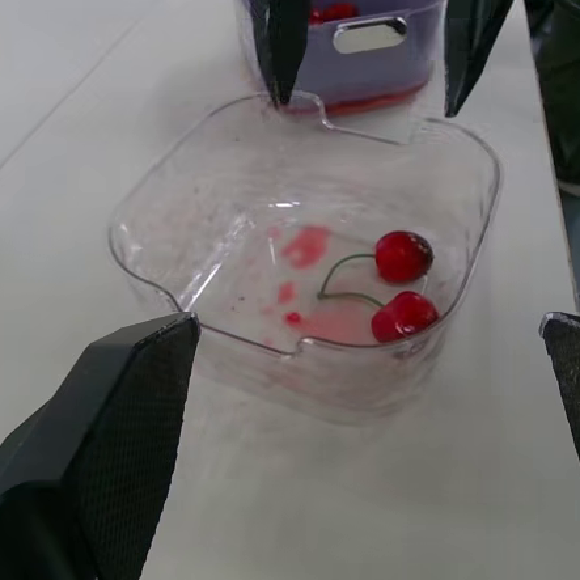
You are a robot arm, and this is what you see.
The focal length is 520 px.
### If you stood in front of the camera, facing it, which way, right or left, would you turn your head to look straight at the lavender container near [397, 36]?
left

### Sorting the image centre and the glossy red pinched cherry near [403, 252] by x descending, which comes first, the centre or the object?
the object

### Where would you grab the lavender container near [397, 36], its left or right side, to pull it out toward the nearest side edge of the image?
right

